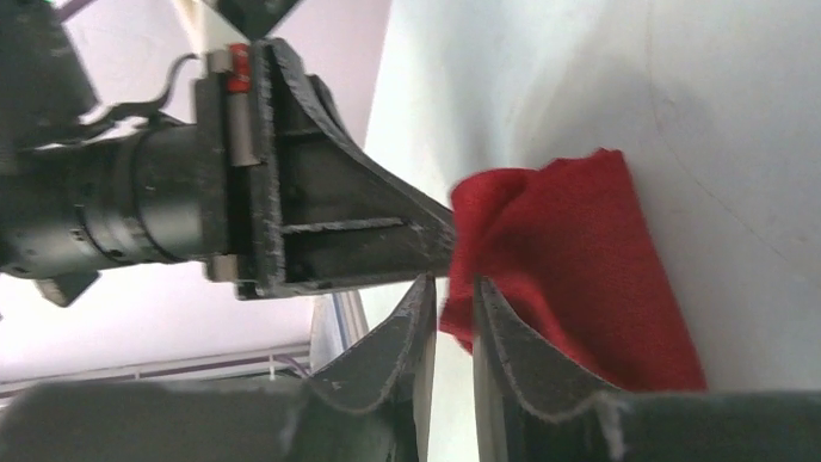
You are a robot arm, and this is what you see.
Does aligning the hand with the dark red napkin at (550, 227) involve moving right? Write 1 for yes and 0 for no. 1
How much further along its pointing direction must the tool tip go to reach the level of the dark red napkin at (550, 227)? 12 millimetres
